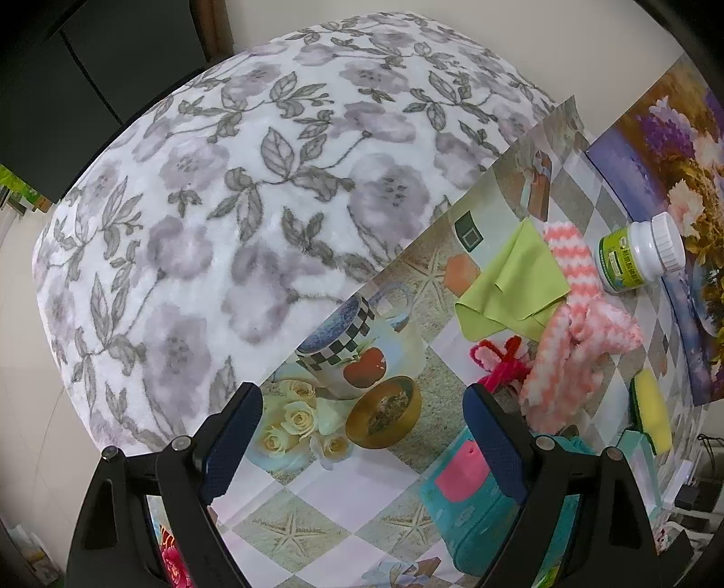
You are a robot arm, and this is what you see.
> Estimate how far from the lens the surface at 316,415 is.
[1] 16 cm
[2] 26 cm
1
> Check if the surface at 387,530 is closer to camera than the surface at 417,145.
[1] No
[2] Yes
2
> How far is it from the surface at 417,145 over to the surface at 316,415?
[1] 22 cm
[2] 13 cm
1
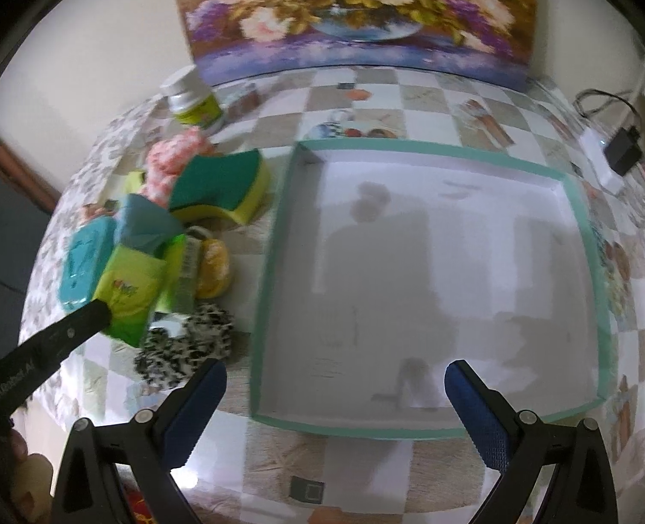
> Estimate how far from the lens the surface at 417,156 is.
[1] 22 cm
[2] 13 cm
1
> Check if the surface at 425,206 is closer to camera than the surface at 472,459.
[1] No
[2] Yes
1
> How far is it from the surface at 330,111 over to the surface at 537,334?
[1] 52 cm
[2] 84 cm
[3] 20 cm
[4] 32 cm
4
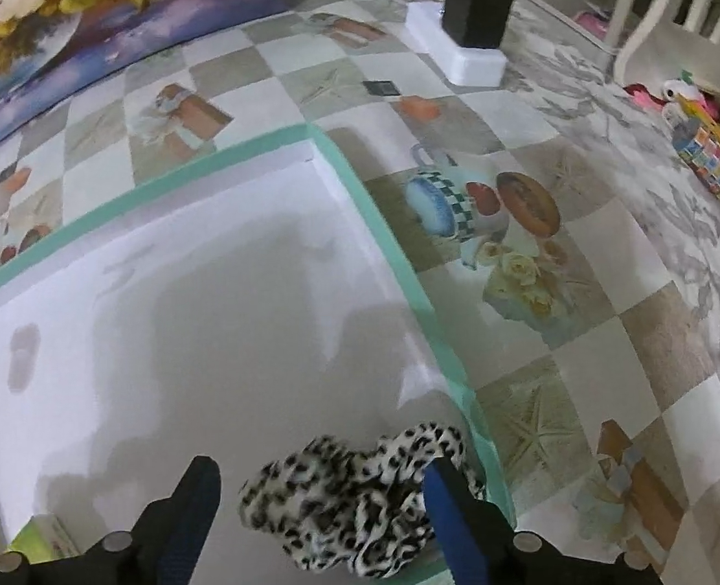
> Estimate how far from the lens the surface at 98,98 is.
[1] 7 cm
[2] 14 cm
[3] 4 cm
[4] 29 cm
4
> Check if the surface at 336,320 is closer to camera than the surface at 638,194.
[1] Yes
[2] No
1
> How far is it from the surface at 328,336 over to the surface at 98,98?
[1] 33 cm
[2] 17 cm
1
